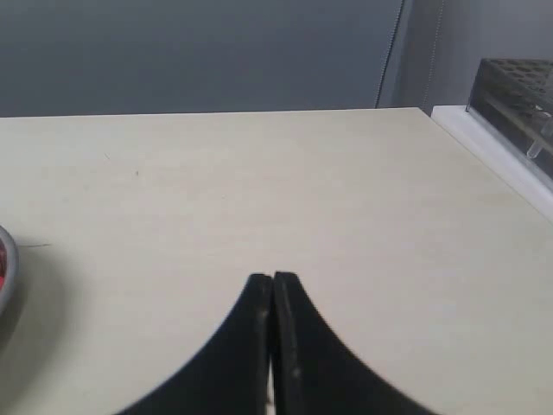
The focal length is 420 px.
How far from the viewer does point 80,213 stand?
0.441 meters

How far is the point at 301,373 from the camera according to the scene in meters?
0.070

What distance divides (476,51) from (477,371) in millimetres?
765

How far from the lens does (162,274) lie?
0.376 meters

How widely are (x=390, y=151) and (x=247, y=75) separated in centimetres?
46.0

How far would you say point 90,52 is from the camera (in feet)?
2.729

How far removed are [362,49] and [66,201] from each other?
2.445 ft

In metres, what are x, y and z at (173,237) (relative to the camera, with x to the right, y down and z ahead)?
(-0.099, 0.047, 0.416)

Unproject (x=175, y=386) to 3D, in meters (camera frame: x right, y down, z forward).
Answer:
(-0.015, 0.030, 0.066)

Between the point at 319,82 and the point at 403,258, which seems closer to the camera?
the point at 403,258

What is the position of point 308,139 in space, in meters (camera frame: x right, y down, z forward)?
(0.048, -0.070, 0.600)

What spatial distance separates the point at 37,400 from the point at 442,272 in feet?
1.089

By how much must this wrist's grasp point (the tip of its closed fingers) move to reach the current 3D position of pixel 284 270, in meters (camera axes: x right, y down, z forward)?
(0.009, 0.041, 0.264)

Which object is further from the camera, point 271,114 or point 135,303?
point 271,114

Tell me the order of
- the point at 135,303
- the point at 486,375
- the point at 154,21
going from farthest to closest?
the point at 154,21, the point at 135,303, the point at 486,375

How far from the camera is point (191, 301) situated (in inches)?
13.82

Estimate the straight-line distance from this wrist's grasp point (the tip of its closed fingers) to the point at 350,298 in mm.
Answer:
255

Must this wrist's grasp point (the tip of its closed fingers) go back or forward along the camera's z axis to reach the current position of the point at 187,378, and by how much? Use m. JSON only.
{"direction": "back", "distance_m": 0.052}

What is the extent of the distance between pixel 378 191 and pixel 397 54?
0.624 metres

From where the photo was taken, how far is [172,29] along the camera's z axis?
0.846 metres

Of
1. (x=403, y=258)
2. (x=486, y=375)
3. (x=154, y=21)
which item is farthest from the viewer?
(x=154, y=21)

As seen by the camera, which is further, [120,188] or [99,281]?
[120,188]

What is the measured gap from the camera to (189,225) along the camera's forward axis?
433mm

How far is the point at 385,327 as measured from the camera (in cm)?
33.6

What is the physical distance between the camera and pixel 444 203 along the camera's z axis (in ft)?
1.578

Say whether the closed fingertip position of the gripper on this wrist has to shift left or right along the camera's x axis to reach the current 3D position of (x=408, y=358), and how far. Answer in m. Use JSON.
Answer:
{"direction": "right", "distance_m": 0.098}

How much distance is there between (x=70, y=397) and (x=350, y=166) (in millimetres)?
386
